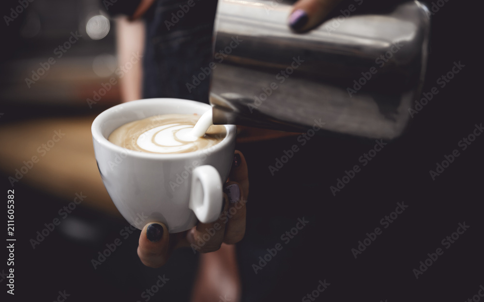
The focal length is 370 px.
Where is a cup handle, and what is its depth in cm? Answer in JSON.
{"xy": [205, 193], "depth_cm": 22.9}
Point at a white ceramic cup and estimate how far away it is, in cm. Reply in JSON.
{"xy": [162, 172], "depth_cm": 23.7}
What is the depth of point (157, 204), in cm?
25.8
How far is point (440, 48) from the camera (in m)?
0.337
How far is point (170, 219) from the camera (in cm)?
27.4
